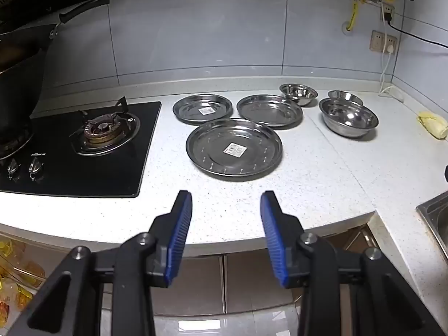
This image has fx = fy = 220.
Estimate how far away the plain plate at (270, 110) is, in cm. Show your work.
True size ≈ 19.5 cm
Edge pixels: (240, 99), (302, 120)
Size in pixels = √((302 - 240)² + (120 - 99)²) = 65 px
Depth = focal length × true size / size in pixels = 220 × 19.5 / 65 = 66.0 cm
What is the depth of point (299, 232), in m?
0.083
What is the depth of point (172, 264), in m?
0.070
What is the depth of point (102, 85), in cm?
71.0
